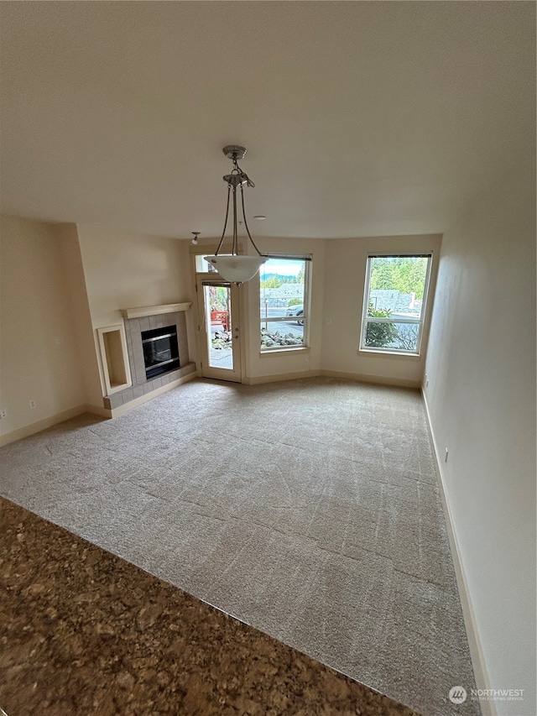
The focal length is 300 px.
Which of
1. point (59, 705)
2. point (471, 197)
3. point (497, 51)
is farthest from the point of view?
point (471, 197)

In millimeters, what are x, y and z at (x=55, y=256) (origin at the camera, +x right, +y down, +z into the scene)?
(-2542, -1213, 3531)

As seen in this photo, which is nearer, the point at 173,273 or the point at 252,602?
the point at 252,602

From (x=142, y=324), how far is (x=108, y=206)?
78.8 inches

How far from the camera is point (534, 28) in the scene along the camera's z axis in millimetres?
761

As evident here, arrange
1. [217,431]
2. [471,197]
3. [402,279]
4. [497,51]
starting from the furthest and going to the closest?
[402,279], [217,431], [471,197], [497,51]

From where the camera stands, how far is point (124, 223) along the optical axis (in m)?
3.39

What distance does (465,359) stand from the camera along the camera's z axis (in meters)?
2.25

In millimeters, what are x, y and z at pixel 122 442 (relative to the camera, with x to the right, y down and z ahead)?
(-1639, 949, 3309)

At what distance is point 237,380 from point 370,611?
3.86 m

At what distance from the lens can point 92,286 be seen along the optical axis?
3631 mm

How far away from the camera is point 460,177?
1.86 m

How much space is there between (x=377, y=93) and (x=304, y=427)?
3.16 meters

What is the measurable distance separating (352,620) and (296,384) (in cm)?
358

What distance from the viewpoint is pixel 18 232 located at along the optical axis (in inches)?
124

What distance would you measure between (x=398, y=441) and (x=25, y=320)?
440 cm

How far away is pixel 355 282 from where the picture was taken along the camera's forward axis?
4840 mm

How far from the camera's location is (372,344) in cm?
510

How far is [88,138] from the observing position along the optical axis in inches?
54.5

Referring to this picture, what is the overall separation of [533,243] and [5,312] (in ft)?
14.4

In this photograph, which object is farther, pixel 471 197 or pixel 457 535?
pixel 471 197

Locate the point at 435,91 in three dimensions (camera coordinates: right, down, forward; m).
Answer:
(0.58, -0.93, 1.03)

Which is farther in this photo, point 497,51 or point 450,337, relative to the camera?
point 450,337
